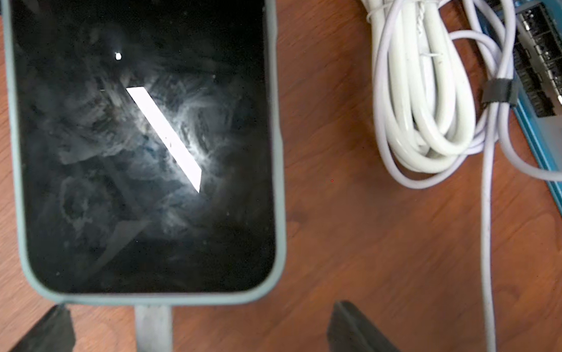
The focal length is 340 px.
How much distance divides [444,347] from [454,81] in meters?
0.134

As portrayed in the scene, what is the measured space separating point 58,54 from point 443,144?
175 millimetres

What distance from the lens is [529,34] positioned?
221 mm

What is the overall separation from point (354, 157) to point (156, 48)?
143 millimetres

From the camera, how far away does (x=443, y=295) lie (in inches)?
8.71

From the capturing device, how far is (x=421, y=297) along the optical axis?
0.710 ft

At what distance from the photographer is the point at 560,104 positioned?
22.6cm

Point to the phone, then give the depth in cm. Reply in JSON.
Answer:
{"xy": [144, 107], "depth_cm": 8.6}

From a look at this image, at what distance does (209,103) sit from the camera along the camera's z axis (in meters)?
0.088

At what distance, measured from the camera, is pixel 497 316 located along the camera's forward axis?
23.3 cm

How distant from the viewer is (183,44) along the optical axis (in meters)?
0.085

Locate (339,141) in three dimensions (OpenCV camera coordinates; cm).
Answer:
(3.1, -1.9, 20.3)

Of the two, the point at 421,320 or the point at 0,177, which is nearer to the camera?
the point at 0,177

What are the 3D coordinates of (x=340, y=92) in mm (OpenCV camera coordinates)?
(32, -46, 204)

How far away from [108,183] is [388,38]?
13.8cm

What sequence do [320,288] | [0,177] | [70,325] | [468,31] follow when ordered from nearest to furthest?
[70,325] → [0,177] → [320,288] → [468,31]

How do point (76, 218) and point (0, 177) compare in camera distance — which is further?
point (0, 177)

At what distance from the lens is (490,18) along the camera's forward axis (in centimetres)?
22.4

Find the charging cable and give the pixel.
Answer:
[152, 333]
